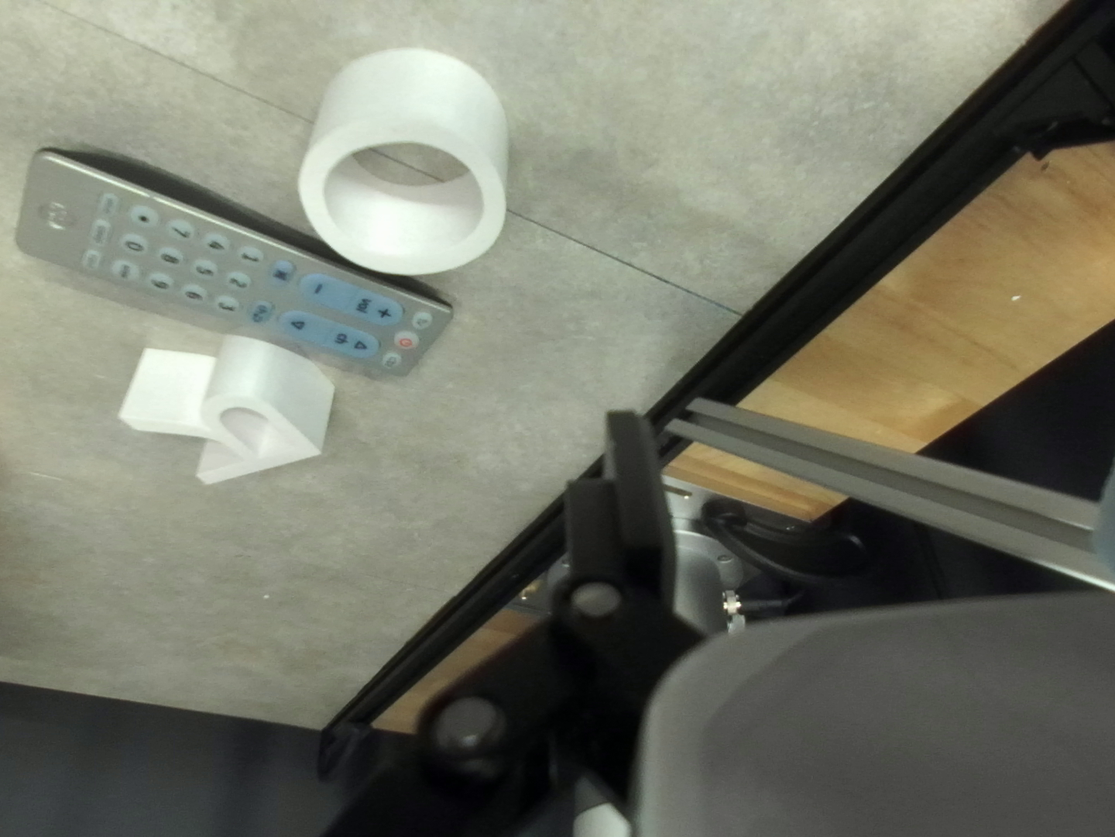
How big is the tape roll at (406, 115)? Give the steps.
Physical span ~ 7.3 cm
Edges: (397, 274), (409, 48)
Apparent span = sqrt((409 - 397)**2 + (274 - 48)**2) = 226 px
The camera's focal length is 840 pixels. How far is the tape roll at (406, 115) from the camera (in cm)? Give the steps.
Depth = focal length * physical span / apparent span = 840 * 7.3 / 226 = 27.1 cm
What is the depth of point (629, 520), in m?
0.12
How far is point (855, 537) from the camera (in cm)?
50.2
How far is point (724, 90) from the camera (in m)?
0.28
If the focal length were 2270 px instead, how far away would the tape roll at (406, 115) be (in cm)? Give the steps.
Depth = focal length * physical span / apparent span = 2270 * 7.3 / 226 = 73.3 cm
